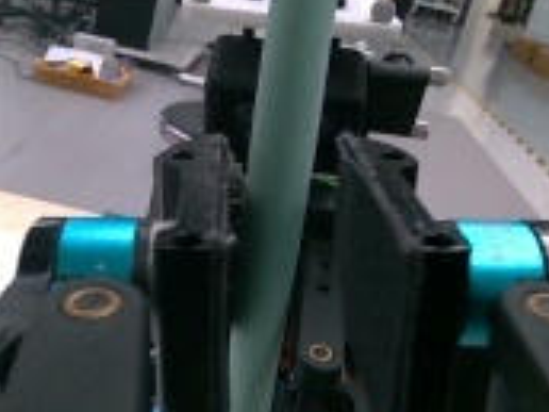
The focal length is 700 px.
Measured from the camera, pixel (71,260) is 3.3 in away.
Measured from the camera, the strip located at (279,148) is 3.7 in away.
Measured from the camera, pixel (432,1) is 214.0 in away.
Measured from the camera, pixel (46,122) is 97.1 in away.
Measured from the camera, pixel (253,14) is 6.8 in away.
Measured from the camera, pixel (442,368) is 3.2 in away.
